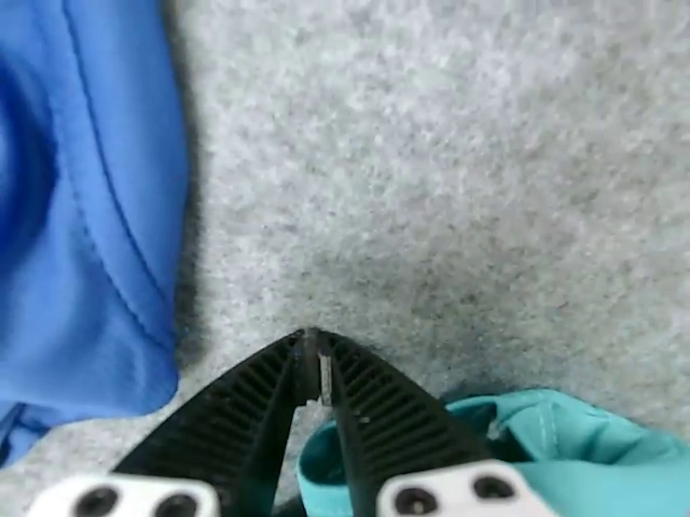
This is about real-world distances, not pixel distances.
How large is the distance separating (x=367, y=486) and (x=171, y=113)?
0.07 metres

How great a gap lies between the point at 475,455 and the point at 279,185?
2.48 inches

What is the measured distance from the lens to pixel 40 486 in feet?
0.44

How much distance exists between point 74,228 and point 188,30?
4.2cm

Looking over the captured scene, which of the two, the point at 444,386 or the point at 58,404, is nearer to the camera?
the point at 58,404

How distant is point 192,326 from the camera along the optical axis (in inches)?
4.55

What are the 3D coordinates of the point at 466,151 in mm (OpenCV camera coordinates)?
(27, -21, 101)

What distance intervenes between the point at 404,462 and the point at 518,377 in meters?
0.05

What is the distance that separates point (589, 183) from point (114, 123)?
95 mm

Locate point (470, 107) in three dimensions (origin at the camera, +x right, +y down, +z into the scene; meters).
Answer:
(0.027, -0.029, 0.098)

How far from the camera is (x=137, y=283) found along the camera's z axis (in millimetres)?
93

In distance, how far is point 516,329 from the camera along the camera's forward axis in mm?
118

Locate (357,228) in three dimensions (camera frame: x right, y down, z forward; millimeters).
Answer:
(5, -5, 107)

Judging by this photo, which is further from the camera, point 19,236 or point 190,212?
point 190,212

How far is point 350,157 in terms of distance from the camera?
0.332 ft

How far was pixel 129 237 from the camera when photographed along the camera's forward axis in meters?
0.09

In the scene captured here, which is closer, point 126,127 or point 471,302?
point 126,127

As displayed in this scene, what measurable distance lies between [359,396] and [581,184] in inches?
2.55

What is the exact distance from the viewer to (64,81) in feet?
0.28

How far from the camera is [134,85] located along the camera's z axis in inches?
3.35

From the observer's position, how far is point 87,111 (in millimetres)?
85
